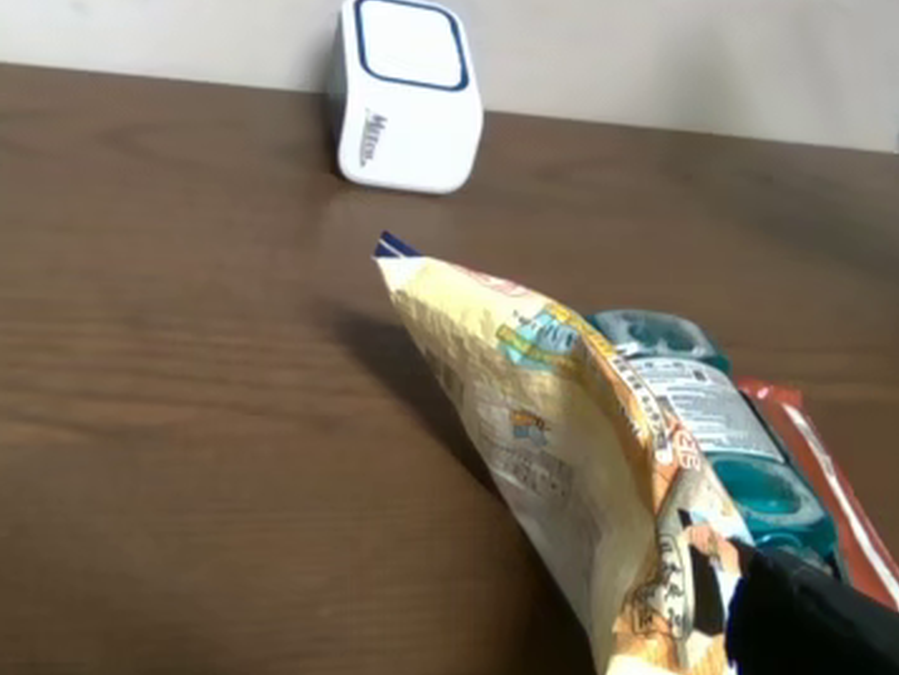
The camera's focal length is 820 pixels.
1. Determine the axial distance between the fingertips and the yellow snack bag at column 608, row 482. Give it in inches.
5.0in
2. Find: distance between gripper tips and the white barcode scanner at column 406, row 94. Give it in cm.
43.4cm
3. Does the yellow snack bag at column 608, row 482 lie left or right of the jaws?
right
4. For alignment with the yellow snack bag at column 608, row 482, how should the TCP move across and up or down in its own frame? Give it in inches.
right: 3.2in and down: 3.3in
